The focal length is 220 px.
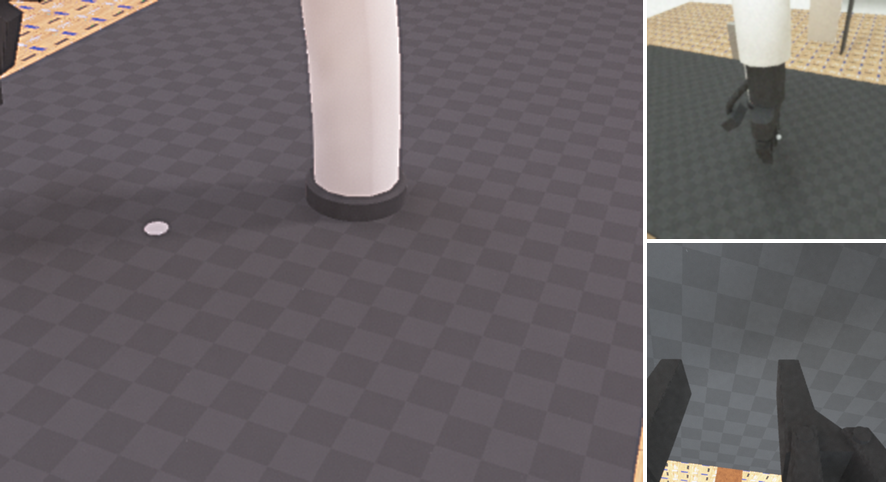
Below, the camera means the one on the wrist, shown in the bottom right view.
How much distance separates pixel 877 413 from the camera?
0.884ft

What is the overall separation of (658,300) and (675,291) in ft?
0.057

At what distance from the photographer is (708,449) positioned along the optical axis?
1.071ft

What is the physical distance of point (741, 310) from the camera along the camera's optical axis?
0.186m

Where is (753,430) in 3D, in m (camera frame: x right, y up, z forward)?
(-0.018, -0.092, 0.295)

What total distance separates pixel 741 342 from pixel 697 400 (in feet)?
0.331

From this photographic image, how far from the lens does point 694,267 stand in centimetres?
16.4

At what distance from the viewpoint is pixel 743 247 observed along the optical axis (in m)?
0.156

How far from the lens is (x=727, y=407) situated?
0.871ft

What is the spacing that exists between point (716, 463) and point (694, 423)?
10.8cm

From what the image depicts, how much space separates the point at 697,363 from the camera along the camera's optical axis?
0.730 ft

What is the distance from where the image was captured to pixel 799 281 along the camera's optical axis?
170mm

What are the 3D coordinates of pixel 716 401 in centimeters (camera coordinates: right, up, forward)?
(-6.0, -4.6, 25.8)

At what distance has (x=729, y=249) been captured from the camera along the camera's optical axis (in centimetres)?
15.6

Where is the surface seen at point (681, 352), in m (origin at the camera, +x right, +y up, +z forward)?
(-0.084, 0.010, 0.214)

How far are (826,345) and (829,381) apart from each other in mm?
48
